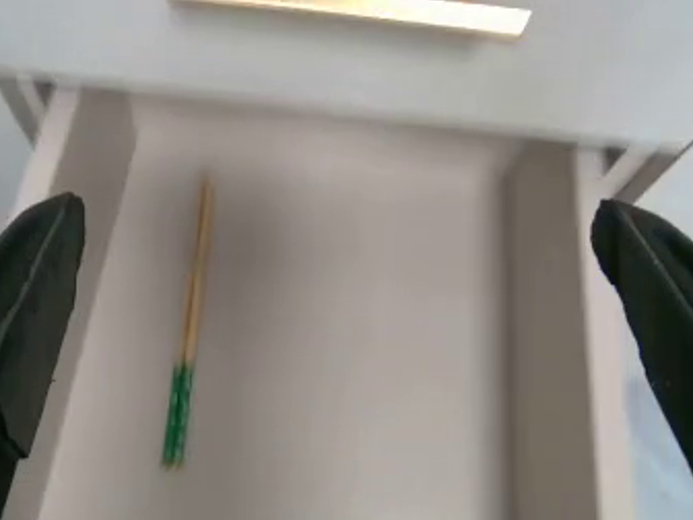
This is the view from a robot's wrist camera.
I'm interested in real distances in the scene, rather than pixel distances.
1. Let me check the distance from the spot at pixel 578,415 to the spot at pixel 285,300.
Roughly 23.2 cm in a straight line.
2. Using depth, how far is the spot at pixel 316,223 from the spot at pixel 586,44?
That's roughly 28.5 cm.
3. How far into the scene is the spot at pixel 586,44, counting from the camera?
About 32.3 cm from the camera.
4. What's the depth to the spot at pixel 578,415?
Roughly 40.6 cm.
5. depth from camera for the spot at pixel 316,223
56.1 cm or so.
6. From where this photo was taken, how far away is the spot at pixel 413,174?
The spot at pixel 413,174 sits about 57.8 cm away.
